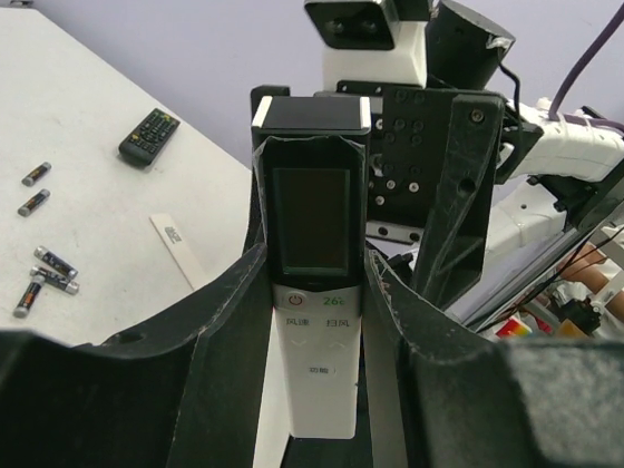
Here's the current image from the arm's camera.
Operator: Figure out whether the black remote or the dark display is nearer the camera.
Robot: dark display
